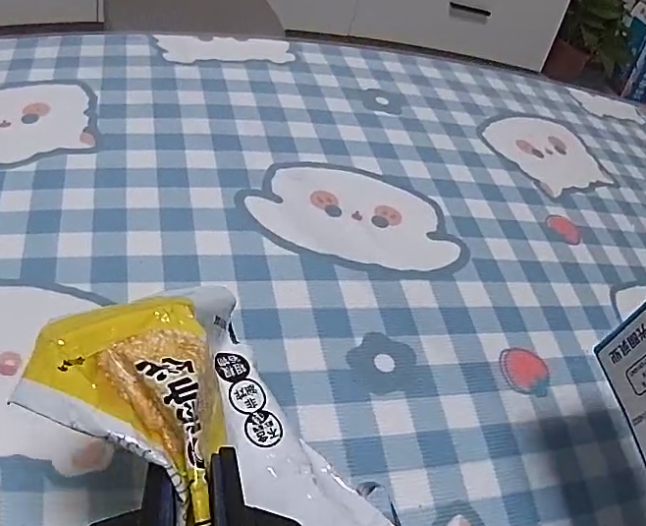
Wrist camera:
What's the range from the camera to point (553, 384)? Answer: 10.0 inches
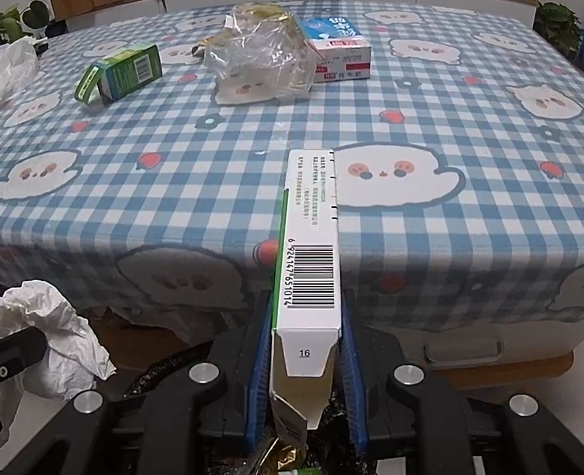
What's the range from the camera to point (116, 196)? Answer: 11.3 inches
